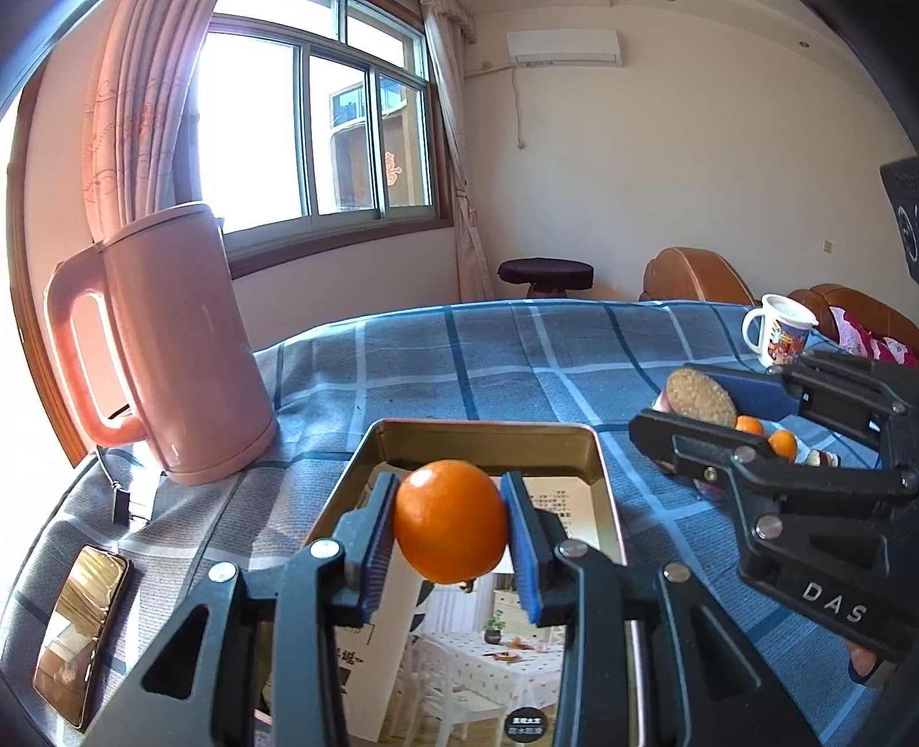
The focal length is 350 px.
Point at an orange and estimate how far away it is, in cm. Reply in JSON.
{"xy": [451, 515], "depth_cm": 9.3}
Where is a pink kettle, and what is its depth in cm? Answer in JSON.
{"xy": [161, 286], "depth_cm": 19.0}
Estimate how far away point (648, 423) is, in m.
0.107
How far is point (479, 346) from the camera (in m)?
0.381
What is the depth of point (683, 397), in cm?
10.7
